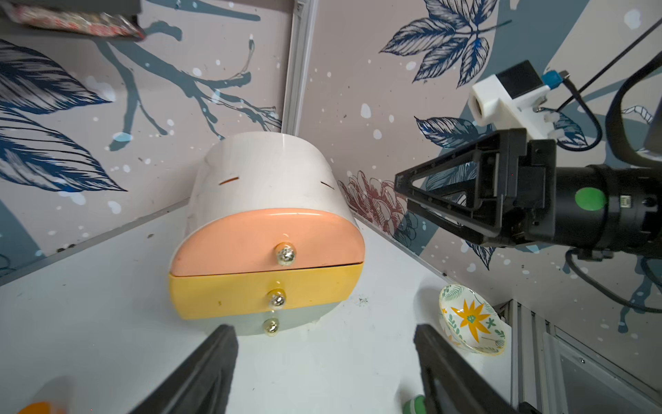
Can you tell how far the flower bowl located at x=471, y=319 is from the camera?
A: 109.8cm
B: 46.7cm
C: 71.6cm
B: 46.7cm
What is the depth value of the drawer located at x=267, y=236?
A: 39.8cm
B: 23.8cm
B: 23.8cm
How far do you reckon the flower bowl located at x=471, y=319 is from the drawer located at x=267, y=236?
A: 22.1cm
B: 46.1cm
B: 46.1cm
